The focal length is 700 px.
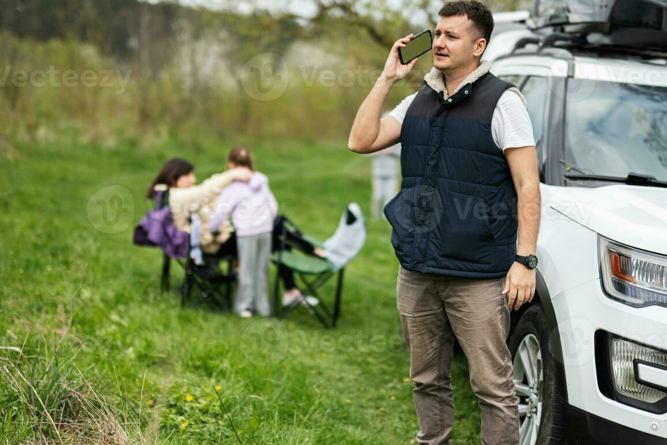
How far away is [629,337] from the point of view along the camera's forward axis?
2.76m

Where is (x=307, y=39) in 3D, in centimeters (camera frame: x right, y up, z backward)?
(-47, 335, -1281)

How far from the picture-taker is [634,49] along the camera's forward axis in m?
4.56

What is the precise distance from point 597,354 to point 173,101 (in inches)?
607

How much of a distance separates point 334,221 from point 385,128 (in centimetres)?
756

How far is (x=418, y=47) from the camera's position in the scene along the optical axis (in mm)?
3242

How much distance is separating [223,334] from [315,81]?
17481 mm

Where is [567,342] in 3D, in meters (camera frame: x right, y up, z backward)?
(1.01, -0.52, -3.06)

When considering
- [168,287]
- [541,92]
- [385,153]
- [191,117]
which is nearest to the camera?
[541,92]

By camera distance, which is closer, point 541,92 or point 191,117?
point 541,92

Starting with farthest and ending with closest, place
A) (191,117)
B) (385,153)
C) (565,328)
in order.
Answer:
(191,117)
(385,153)
(565,328)

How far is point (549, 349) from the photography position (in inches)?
127

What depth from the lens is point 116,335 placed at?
4.73m

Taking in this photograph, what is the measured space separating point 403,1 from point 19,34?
8.02 meters

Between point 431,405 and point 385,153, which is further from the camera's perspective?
point 385,153

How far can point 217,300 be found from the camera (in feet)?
20.9

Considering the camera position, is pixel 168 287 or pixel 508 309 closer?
pixel 508 309

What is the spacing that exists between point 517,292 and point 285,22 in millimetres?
10273

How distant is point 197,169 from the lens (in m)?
14.4

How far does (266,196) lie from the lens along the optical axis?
6.39m

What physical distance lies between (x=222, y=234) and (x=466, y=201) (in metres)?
3.60

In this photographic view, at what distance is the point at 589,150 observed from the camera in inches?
149

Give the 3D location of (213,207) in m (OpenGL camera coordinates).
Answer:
(-1.09, 0.14, -6.32)
